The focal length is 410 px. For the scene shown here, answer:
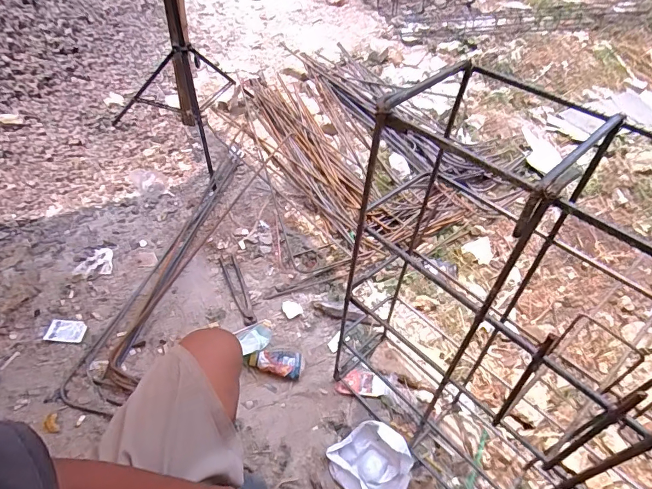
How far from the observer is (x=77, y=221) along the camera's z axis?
1251mm

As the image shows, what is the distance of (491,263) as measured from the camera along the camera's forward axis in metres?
1.272

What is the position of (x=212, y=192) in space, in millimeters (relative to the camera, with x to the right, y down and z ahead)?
(-389, -178, 1392)

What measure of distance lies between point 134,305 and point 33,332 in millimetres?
235

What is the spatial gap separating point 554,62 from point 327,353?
6.080ft

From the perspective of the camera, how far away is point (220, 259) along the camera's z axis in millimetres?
1231

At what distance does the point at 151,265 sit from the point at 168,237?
0.116m

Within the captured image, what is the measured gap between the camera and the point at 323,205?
1403 millimetres

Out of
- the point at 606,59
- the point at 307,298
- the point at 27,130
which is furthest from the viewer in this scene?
the point at 606,59

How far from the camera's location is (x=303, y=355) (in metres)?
1.072

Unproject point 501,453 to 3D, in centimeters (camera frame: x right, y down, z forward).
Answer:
(40.0, 47.5, 94.6)

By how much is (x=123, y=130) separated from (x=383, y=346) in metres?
1.265

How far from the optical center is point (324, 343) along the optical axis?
1.114 meters

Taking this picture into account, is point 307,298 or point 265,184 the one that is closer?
point 307,298

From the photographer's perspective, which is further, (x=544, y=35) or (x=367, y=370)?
(x=544, y=35)

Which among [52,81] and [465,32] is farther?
[465,32]

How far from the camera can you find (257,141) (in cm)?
156.2

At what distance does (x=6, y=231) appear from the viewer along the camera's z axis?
1189mm

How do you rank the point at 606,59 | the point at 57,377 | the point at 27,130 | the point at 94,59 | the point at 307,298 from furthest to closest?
the point at 606,59
the point at 94,59
the point at 27,130
the point at 307,298
the point at 57,377

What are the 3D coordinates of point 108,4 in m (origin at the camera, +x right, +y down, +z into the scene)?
(-1.013, -1.117, 1.867)

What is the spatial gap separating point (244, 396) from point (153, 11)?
2070mm

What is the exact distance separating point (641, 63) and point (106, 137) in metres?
2.522

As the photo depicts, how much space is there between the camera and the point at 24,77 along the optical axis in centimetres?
150.3
